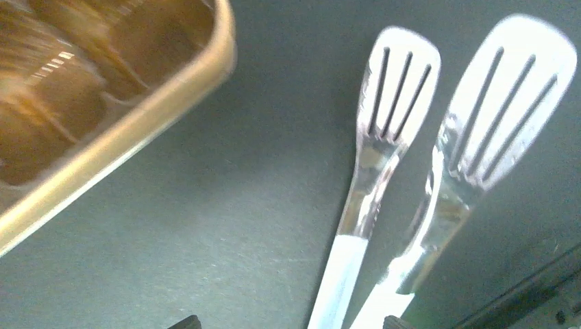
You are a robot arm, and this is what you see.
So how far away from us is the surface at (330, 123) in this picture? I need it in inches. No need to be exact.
6
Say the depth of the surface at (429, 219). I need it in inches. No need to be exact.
7
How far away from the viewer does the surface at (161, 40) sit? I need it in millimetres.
135
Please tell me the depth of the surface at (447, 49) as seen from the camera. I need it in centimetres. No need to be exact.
16
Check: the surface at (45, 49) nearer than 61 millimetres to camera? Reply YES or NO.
NO
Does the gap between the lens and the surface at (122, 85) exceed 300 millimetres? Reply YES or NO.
NO
